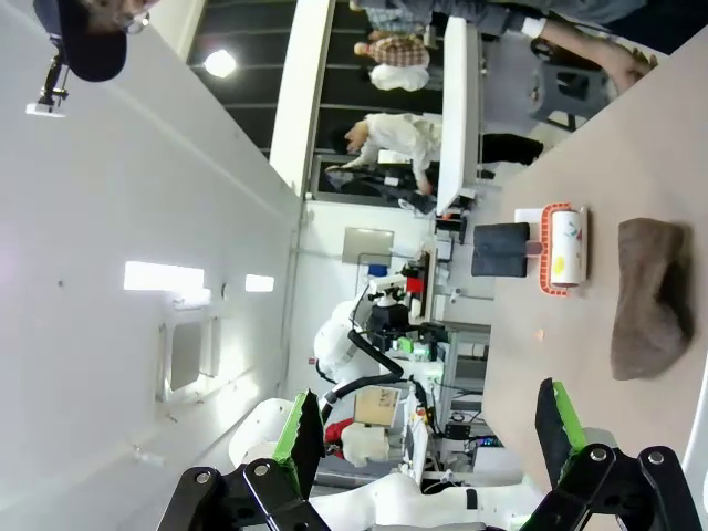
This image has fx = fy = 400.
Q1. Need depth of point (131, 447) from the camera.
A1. 85 inches.

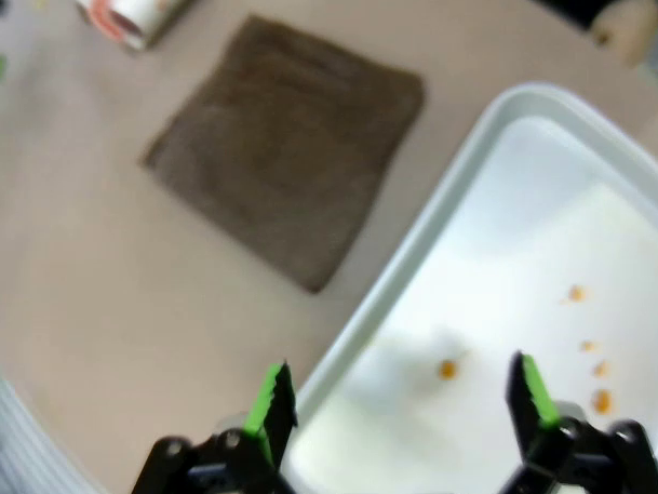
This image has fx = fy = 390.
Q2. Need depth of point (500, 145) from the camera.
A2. 10 inches.

